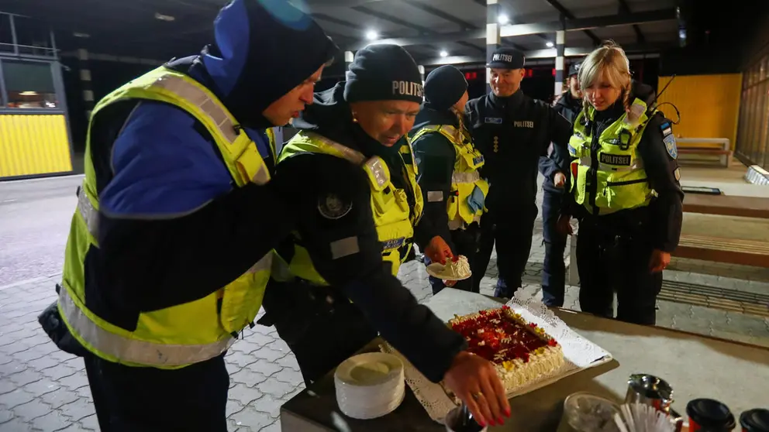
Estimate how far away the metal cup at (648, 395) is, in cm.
114.0
